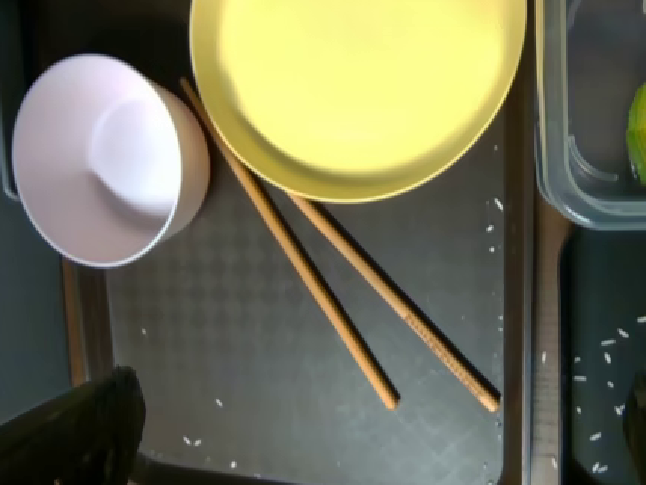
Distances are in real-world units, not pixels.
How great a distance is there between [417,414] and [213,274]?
6.16 inches

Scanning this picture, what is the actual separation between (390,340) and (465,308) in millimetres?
49

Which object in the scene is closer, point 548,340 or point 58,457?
point 58,457

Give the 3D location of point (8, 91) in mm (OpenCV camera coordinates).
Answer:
(-203, -99, 339)

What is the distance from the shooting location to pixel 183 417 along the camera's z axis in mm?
355

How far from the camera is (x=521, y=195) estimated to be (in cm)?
25.1

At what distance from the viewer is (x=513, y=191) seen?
252 millimetres

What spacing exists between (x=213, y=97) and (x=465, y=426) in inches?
9.57

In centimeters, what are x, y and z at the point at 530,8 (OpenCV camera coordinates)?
(10.3, -11.6, 23.0)

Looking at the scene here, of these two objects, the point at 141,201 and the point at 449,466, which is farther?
the point at 141,201

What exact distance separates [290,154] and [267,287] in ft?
0.278

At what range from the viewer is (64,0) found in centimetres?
34.3

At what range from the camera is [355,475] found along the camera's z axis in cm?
31.2

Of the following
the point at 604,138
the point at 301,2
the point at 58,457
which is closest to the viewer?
the point at 58,457

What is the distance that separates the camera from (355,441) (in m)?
0.308

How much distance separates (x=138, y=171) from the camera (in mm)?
339

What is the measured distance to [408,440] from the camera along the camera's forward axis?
0.968ft

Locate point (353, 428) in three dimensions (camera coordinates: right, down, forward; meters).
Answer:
(0.020, 0.116, 0.307)

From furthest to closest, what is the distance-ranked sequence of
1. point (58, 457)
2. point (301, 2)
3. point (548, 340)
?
1. point (301, 2)
2. point (548, 340)
3. point (58, 457)

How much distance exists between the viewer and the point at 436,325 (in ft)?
0.914

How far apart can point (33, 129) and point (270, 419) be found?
0.232 meters

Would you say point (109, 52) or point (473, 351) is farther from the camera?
point (109, 52)

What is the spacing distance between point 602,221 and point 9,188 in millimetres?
361
